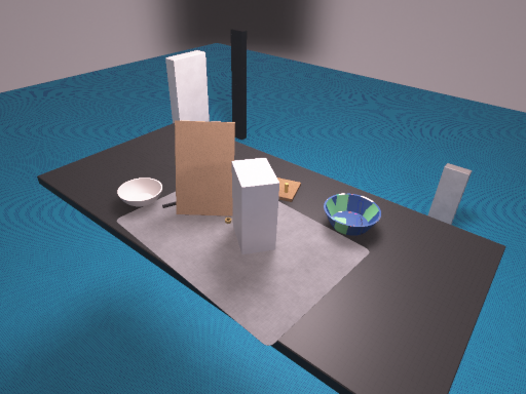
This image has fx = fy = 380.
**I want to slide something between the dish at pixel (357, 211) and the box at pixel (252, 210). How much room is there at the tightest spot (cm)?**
14 centimeters.

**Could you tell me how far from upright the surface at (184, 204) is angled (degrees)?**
22°.

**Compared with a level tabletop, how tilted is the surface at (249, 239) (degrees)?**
90°.

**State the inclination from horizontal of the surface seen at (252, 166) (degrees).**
0°.

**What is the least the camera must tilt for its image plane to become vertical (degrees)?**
34°.

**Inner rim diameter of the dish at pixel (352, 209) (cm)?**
13 centimeters.

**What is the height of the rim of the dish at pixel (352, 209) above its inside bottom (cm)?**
4 centimeters.

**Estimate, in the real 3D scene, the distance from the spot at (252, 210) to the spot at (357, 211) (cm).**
34 centimeters.

